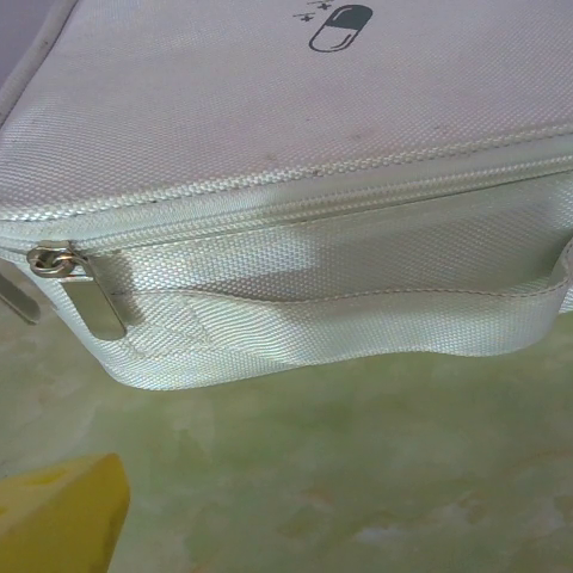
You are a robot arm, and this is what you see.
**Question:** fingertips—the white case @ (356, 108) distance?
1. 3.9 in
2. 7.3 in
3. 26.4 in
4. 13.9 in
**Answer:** 1.

